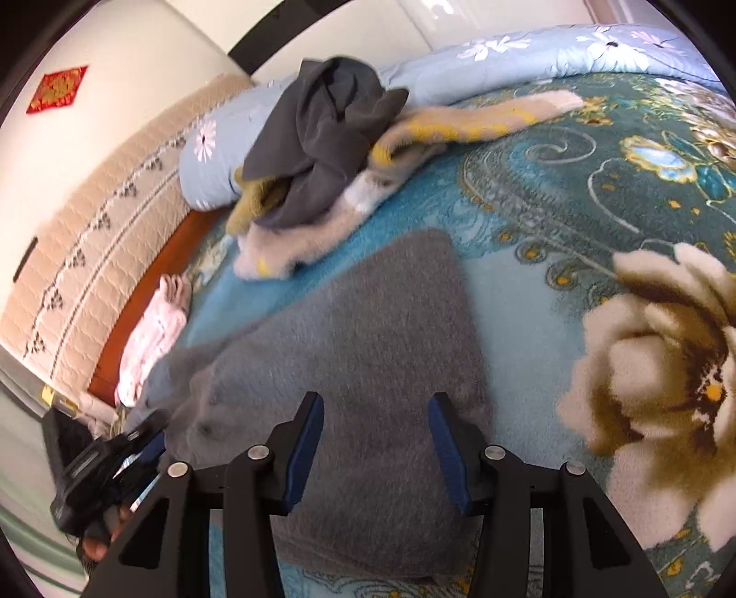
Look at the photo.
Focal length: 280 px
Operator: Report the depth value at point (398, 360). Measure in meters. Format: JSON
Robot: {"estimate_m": 0.146}
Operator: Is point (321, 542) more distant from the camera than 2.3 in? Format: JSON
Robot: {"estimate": true}
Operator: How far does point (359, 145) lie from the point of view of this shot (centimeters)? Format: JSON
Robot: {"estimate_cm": 23.3}
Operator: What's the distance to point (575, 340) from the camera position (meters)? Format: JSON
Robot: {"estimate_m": 0.107}
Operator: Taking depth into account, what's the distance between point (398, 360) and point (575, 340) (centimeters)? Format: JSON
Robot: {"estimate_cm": 9.1}
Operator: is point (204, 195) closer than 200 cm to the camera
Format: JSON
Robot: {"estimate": true}
